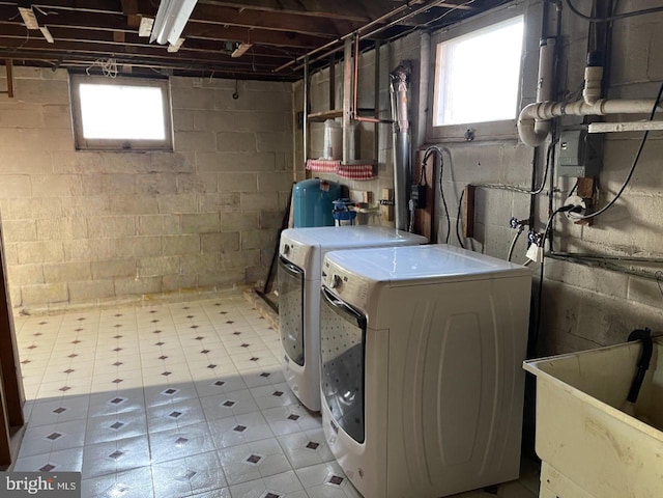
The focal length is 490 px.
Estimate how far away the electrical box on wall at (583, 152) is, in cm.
199.2
